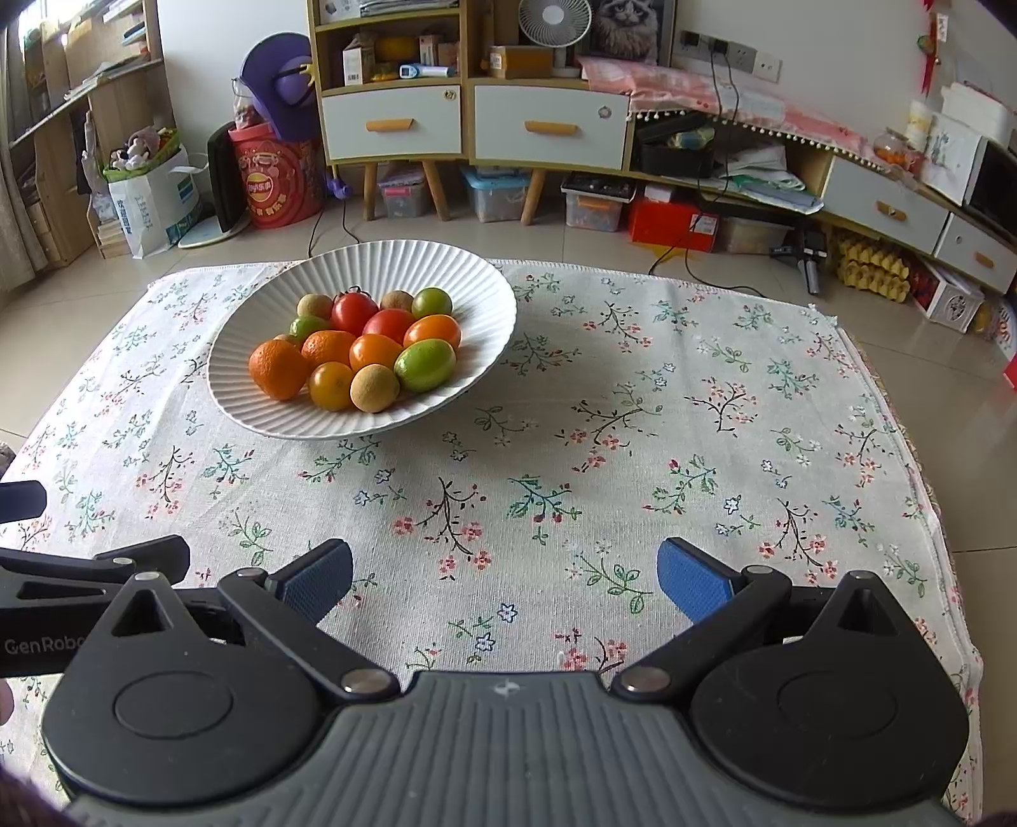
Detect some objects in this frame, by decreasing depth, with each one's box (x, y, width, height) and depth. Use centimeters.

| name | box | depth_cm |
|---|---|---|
| clear plastic storage box | [378, 168, 52, 50] | 115.2 |
| clear plastic storage box | [461, 167, 68, 56] | 113.8 |
| red bucket | [229, 123, 95, 105] | 112.5 |
| clear plastic storage box | [561, 174, 74, 58] | 110.5 |
| white plastic bag | [109, 146, 91, 113] | 109.6 |
| red box | [628, 196, 91, 57] | 107.4 |
| yellow egg carton | [836, 233, 75, 70] | 102.4 |
| white fluted bowl | [208, 240, 308, 200] | 30.7 |
| red tomato | [331, 291, 47, 45] | 30.5 |
| green tomato | [411, 287, 42, 32] | 30.3 |
| green tomato | [289, 316, 43, 31] | 29.4 |
| red tomato | [362, 309, 54, 35] | 29.1 |
| orange tomato | [403, 315, 58, 34] | 27.2 |
| orange fruit | [301, 330, 55, 38] | 26.8 |
| orange fruit | [349, 334, 54, 39] | 26.3 |
| orange fruit | [308, 361, 46, 51] | 24.9 |
| green tomato | [394, 339, 62, 54] | 24.9 |
| orange fruit | [249, 339, 62, 62] | 24.8 |

